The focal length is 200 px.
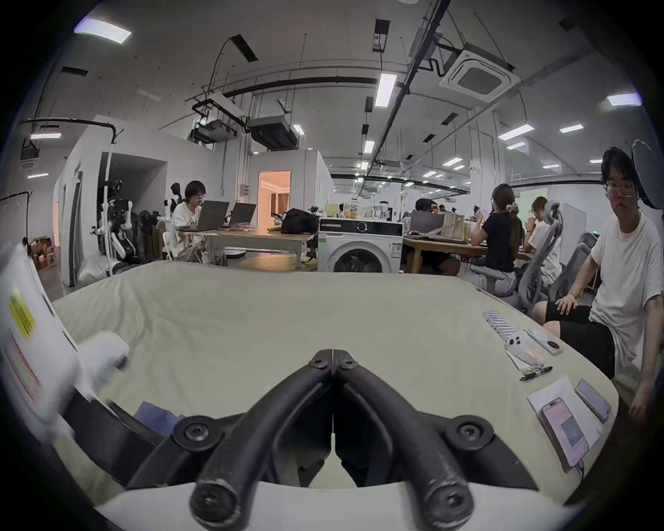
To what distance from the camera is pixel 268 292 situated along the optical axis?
0.694 metres

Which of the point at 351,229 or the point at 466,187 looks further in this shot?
the point at 466,187

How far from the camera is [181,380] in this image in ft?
0.796

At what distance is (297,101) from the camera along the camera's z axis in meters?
5.015

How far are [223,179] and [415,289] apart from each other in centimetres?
637.2

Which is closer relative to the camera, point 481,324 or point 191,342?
point 191,342

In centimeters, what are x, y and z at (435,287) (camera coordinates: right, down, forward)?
(49.0, 10.0, 84.3)

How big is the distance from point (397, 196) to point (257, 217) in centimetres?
552.7

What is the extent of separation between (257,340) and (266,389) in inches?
5.92

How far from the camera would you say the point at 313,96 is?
481.1 cm

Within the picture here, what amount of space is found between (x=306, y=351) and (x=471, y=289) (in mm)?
859

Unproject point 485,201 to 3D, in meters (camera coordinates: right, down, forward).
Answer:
(4.731, -1.987, 4.681)

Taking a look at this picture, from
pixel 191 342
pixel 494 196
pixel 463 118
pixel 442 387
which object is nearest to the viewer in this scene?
pixel 442 387

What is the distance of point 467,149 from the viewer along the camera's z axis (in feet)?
16.593

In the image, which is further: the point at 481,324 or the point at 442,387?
the point at 481,324

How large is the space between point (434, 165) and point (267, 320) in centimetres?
908.7

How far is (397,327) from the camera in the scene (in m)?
0.494

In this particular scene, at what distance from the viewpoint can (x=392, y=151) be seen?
7.236 meters

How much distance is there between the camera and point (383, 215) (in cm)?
147.1

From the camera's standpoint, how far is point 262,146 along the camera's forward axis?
5.660m

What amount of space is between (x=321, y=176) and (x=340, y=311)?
22.095ft

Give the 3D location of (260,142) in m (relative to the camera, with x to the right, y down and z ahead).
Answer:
(-2.084, -3.605, 4.807)

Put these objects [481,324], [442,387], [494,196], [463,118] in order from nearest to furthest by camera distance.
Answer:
[442,387]
[481,324]
[494,196]
[463,118]
